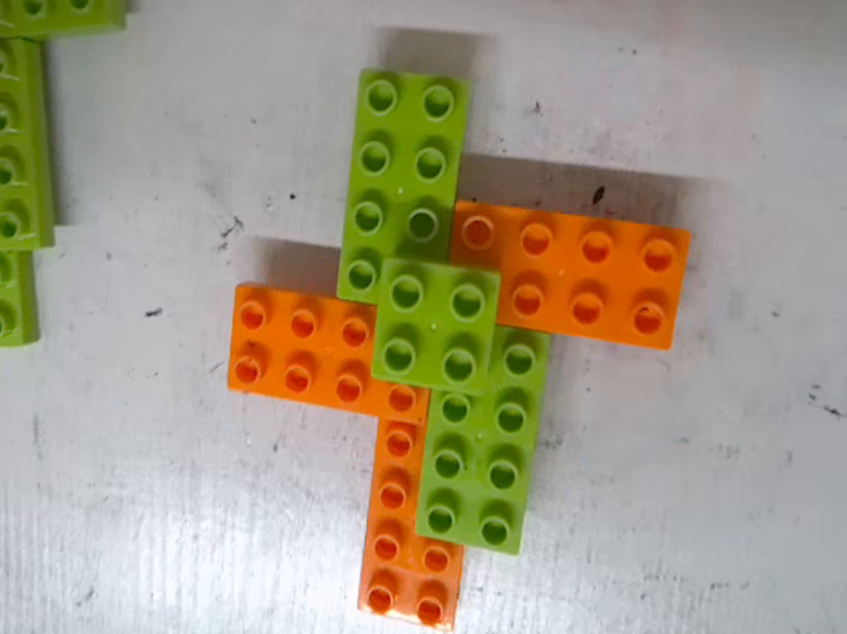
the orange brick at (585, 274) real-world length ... 6.3cm
